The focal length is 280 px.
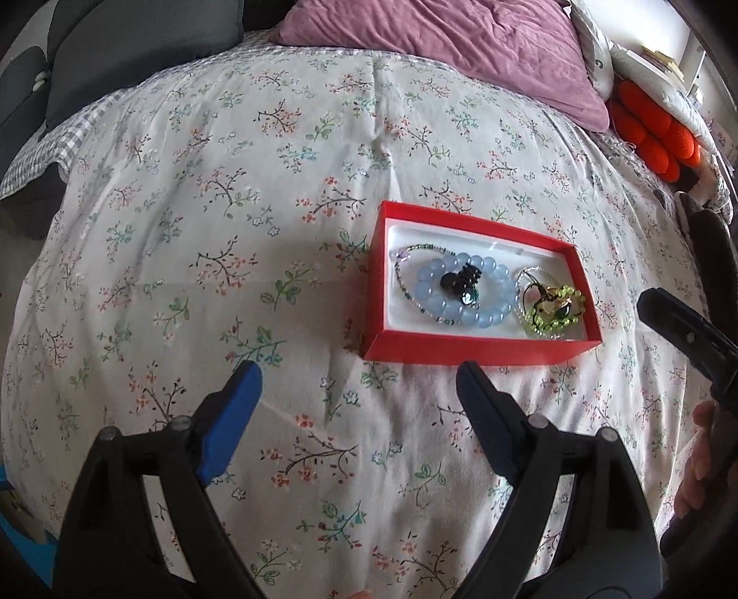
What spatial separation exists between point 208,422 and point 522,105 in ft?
1.838

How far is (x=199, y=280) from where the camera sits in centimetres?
19.5

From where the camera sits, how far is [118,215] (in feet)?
0.767

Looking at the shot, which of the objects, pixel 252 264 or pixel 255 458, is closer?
pixel 255 458

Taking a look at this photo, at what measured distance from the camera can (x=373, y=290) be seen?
17.8 centimetres

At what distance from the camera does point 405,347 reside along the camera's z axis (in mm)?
158

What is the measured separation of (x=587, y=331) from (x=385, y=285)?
0.567ft

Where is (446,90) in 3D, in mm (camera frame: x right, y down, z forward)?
(126, -282, 312)

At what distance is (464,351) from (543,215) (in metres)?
0.225

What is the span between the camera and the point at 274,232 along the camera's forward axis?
0.728ft

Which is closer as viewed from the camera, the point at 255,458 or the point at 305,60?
the point at 255,458

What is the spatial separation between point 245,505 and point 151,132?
1.477 feet

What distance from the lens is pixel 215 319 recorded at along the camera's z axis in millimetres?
183

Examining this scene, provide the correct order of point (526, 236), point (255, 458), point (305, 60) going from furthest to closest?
point (305, 60), point (526, 236), point (255, 458)

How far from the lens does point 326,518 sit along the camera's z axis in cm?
13.1

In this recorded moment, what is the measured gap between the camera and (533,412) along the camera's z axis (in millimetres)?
179

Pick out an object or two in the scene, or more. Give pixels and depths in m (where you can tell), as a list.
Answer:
- green bead bracelet (565, 318)
- red jewelry box (461, 353): 0.165 m
- black hair clip (461, 279): 0.166 m
- pale blue bead bracelet (496, 314)

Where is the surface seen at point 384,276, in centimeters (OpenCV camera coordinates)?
(1.5, -0.7, 15.4)
